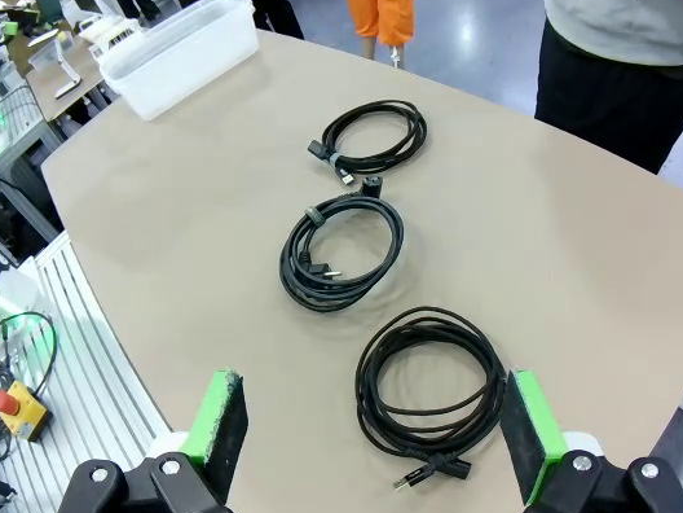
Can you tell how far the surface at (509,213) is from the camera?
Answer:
20.1 inches
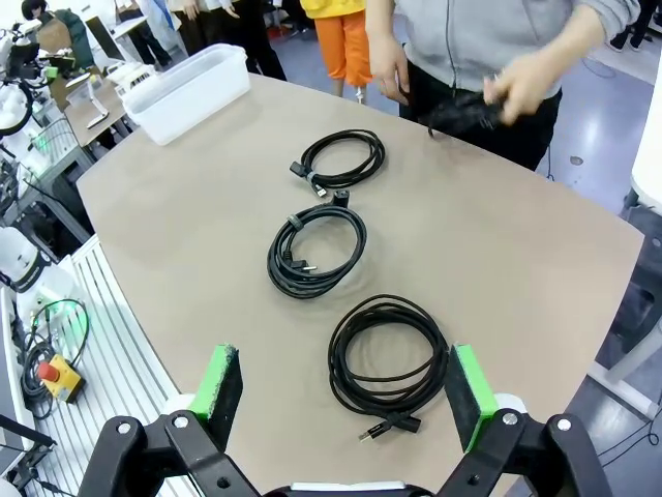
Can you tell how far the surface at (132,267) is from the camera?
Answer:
24.3 inches
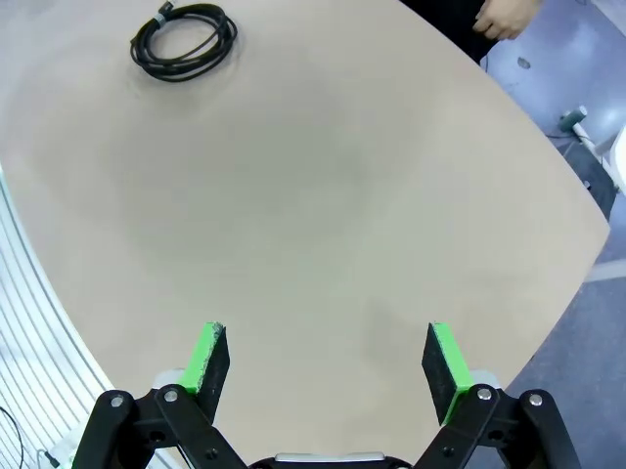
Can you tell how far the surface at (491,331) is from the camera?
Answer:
13.6 inches
